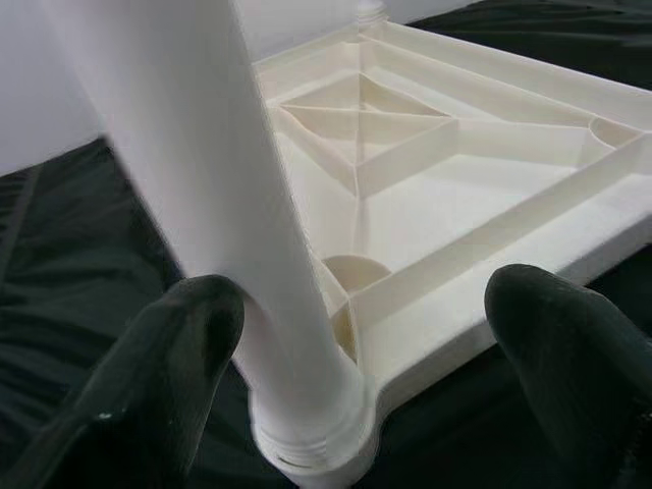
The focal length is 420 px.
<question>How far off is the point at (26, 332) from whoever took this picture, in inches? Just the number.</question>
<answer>11</answer>
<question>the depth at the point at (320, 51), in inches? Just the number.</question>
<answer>19</answer>
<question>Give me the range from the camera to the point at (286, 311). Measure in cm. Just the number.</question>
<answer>11</answer>
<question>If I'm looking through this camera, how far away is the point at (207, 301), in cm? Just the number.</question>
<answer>8</answer>
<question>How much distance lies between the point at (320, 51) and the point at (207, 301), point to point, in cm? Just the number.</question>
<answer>46</answer>
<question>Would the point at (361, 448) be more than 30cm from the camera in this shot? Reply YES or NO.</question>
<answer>NO</answer>
